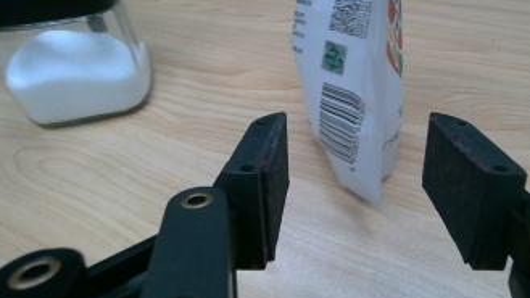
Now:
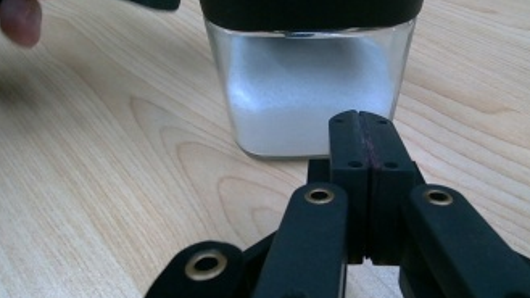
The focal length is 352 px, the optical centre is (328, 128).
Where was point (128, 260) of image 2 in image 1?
out of view
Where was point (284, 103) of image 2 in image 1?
[48, 84]
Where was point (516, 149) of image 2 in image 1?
[243, 90]
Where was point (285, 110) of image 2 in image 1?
[52, 89]
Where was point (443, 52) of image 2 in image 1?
[212, 46]
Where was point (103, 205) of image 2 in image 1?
out of view
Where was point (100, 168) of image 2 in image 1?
out of view
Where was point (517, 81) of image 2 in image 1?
[260, 53]
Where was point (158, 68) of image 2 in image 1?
out of view
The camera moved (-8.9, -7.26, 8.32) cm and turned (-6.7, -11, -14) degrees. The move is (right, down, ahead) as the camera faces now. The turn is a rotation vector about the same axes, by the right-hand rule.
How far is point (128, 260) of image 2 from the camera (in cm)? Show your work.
Same point in image 1: out of view, so can't triangulate
Depth ≈ 12.3 cm
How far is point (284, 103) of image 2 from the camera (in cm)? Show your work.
Same point in image 1: (48, 84)
Lens distortion: small
Corrected for the turn = (48, 84) rotated by (6.7, 11, 14) degrees = (159, -4)
Disparity in x = 159 - 284 = -125 px
Pixels from centre = 159 - 328 = -169 px
Depth = (focal length × move right - pixels from centre × move ahead) / disparity = (352 × (-8.9) - (-169) × 8.32) / (-125) = (-3132.8 - (-1406.08)) / (-125) = -1726.72 / (-125) = 13.8 cm
